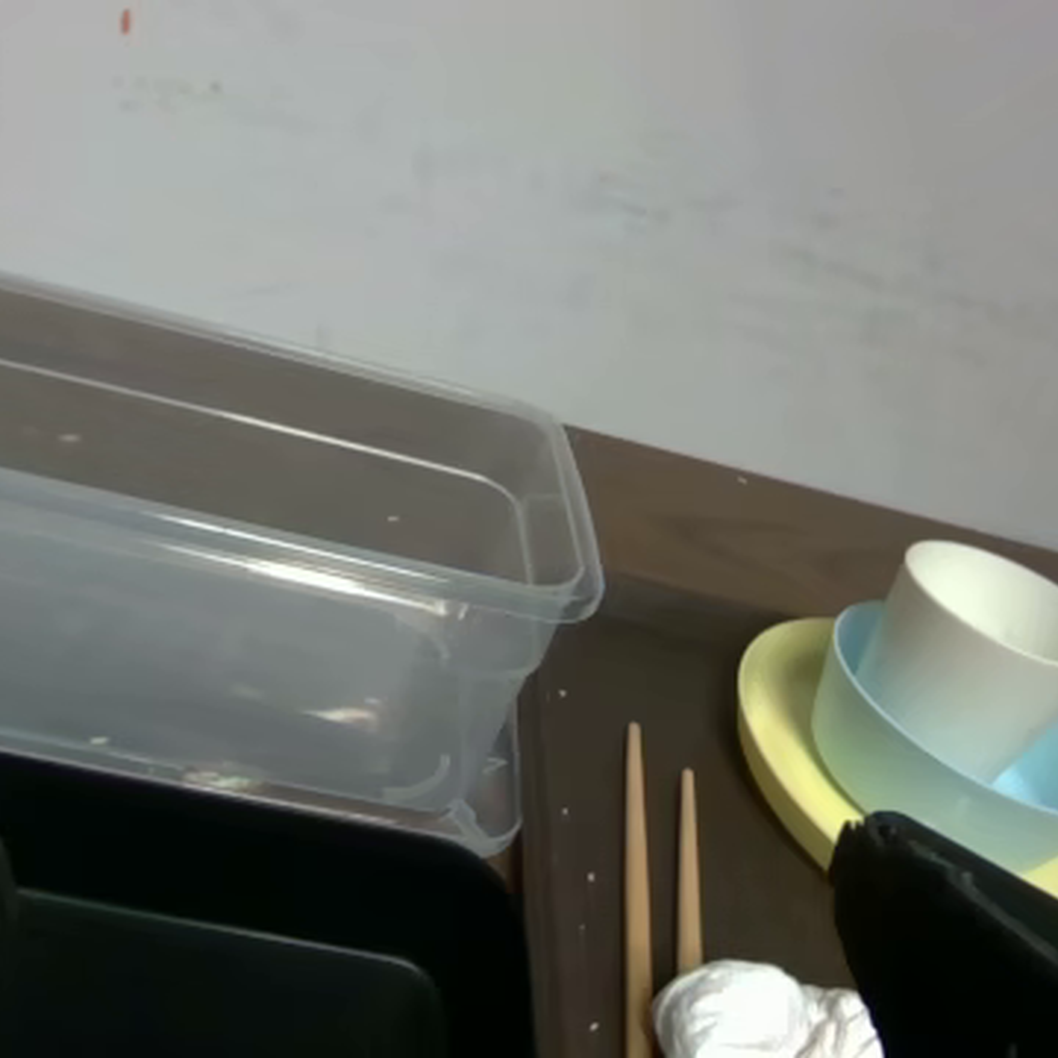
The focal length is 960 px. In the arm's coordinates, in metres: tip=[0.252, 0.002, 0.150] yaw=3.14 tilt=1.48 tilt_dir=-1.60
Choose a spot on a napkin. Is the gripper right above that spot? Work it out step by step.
Napkin: at (750, 1012)
Spot straight below the gripper: below the image
Gap right in the image ≈ 0.123 m
Gap up in the image ≈ 0.079 m
Image right, in the arm's axes = (cos(yaw), sin(yaw)) = (cos(3.14), sin(3.14)) = (-1.000, 0.002)
Image up, in the arm's axes = (-sin(yaw), cos(yaw)) = (-0.002, -1.000)
Move = gap right · image right + gap up · image up = 0.123 · (-1.000, 0.002) + 0.079 · (-0.002, -1.000) = (-0.123, -0.079) m
Target = tip + move = (0.252, 0.002) + (-0.123, -0.079) = (0.129, -0.077) m
Length of the move = √((-0.123)² + (-0.079)²) = 0.146 m
Lined up (within 0.02 m)? 0.146 ≥ 0.02, so no
